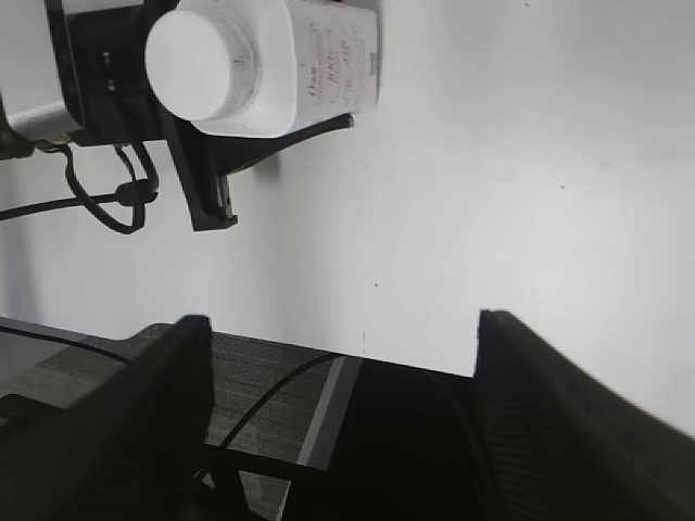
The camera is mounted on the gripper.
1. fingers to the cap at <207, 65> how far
~12.0 cm
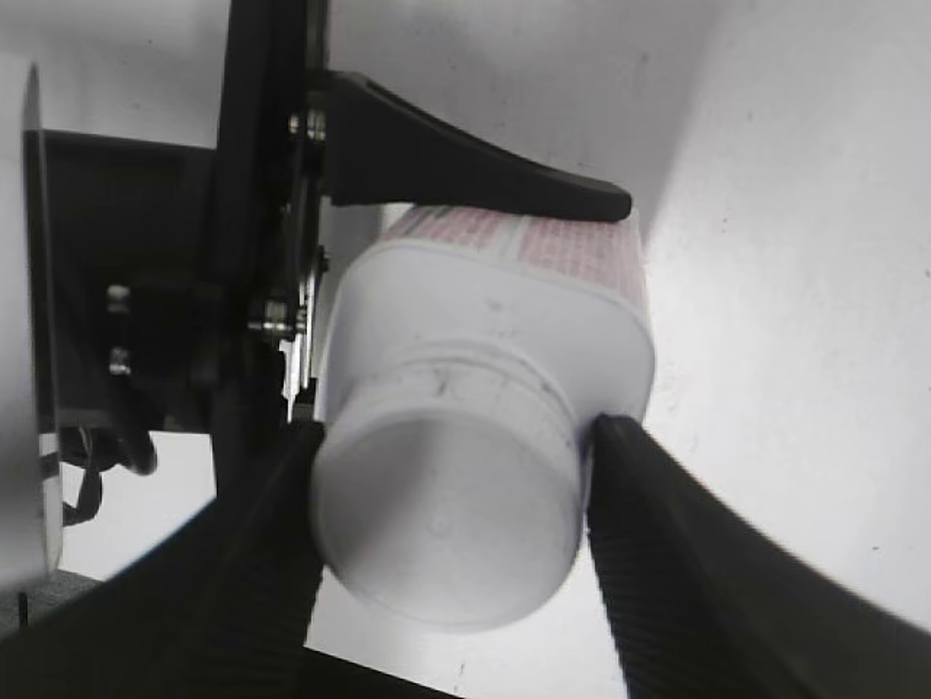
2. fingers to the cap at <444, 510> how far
~2.6 cm
